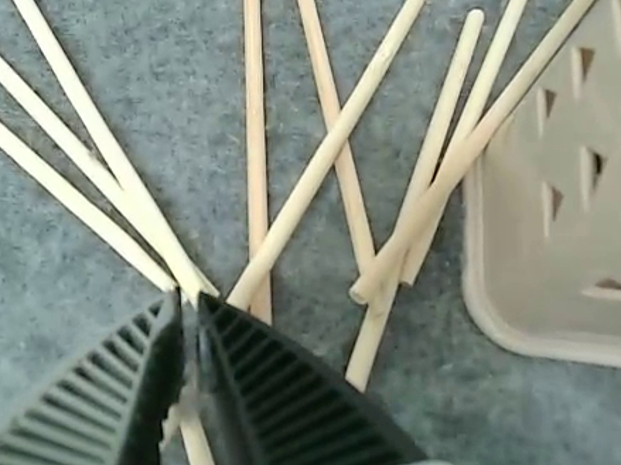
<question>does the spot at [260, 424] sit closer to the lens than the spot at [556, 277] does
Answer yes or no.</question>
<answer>yes</answer>
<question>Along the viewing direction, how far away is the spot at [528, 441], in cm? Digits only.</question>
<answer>17.9</answer>
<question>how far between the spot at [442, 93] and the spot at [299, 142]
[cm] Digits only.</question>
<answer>5.2</answer>
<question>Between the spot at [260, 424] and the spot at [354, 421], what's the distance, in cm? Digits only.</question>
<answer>1.3</answer>
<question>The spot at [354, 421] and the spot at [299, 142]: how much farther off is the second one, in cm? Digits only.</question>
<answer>11.0</answer>
